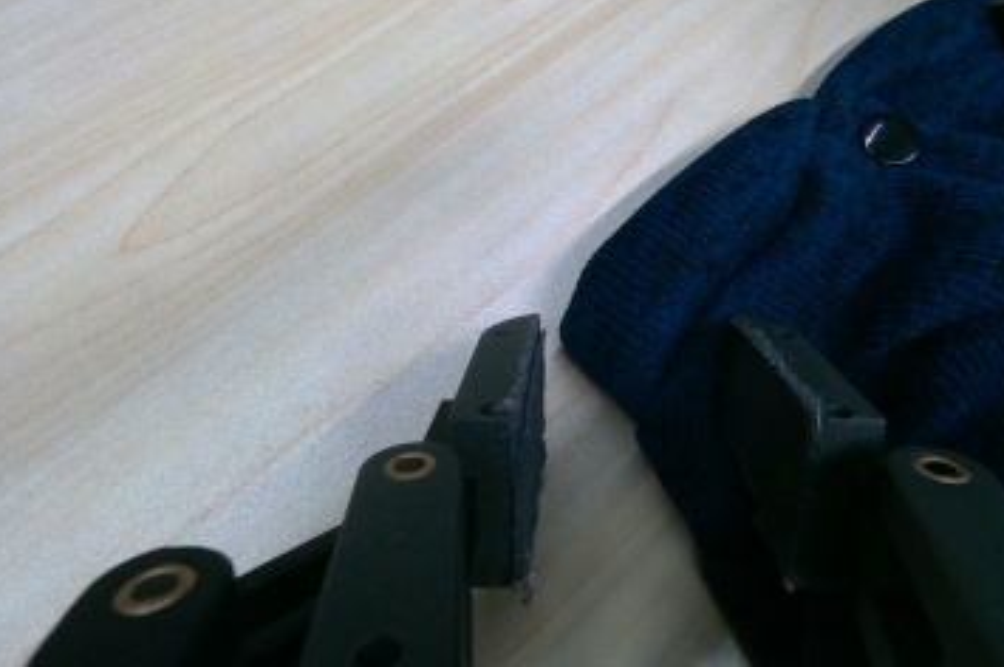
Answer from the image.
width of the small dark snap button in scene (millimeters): 11
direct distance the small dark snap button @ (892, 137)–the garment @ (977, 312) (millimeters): 41
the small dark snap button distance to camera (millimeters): 116
